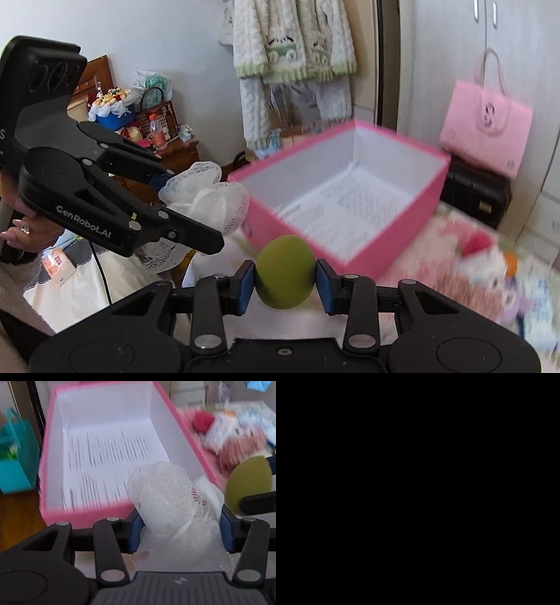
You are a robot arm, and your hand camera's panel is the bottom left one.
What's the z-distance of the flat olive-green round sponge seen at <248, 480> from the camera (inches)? 7
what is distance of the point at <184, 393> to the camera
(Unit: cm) 122
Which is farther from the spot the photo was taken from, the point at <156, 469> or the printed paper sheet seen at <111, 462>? printed paper sheet seen at <111, 462>
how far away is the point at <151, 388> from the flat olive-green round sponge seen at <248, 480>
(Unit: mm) 334
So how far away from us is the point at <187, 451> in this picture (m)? 0.32
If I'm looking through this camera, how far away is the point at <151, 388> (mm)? 433
